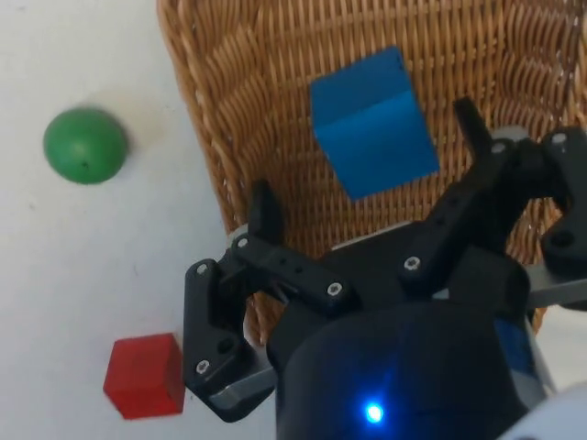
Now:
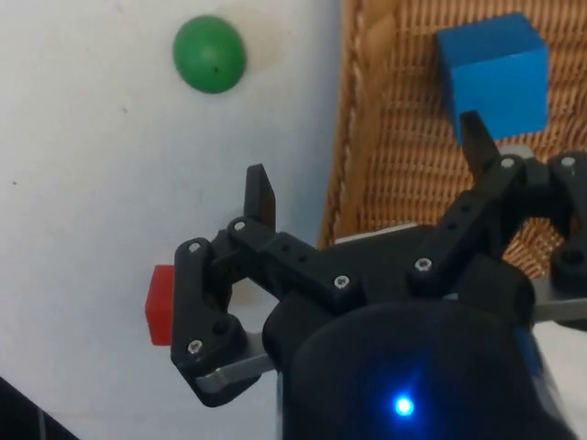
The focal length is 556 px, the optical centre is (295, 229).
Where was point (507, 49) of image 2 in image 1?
[367, 99]
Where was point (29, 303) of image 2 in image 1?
[12, 388]
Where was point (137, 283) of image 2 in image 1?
[104, 357]
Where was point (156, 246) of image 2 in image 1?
[109, 321]
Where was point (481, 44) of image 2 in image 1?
[345, 94]
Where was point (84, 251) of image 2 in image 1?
[44, 336]
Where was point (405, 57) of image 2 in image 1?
[289, 110]
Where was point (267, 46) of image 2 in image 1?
[150, 122]
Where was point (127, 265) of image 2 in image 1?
[88, 342]
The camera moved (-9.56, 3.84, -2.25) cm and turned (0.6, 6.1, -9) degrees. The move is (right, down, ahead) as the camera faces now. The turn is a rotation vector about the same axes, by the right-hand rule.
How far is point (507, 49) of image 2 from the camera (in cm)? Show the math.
Same point in image 1: (367, 99)
Lens distortion: small
With the camera's turn undone = (367, 99) rotated by (-0.6, -6.1, 9) degrees = (326, 114)
Shift in x = 326 - 507 = -181 px
Pixels from centre = 326 - 295 = 31 px
Depth = (focal length * move right - pixels from centre * move ahead) / shift = (556 * (-9.56) - 31 * (-2.25)) / (-181) = (-5315.36 - (-69.75)) / (-181) = -5245.61 / (-181) = 29.0 cm
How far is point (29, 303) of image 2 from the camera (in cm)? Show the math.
Same point in image 1: (12, 388)
Lens distortion: small
With the camera's turn undone = (12, 388) rotated by (-0.6, -6.1, 9) degrees = (-92, 351)
Shift in x = -92 - 29 = -121 px
Pixels from centre = -92 - 295 = -387 px
Depth = (focal length * move right - pixels from centre * move ahead) / shift = (556 * (-9.56) - (-387) * (-2.25)) / (-121) = (-5315.36 - 870.75) / (-121) = -6186.11 / (-121) = 51.1 cm
